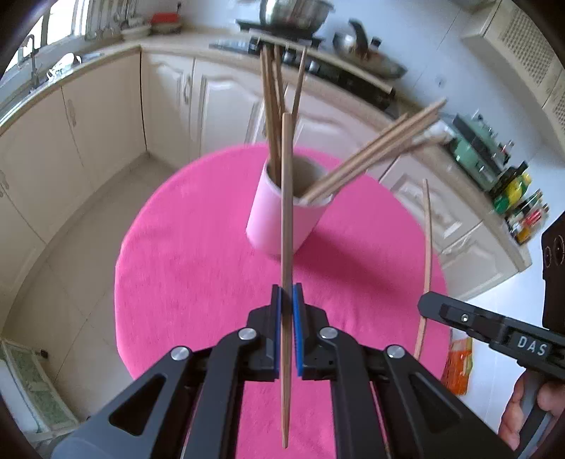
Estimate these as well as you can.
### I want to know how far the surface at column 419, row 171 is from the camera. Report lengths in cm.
55.6 cm

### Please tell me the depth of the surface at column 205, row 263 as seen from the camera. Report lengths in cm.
25.0 cm

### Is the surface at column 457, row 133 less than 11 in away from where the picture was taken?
No

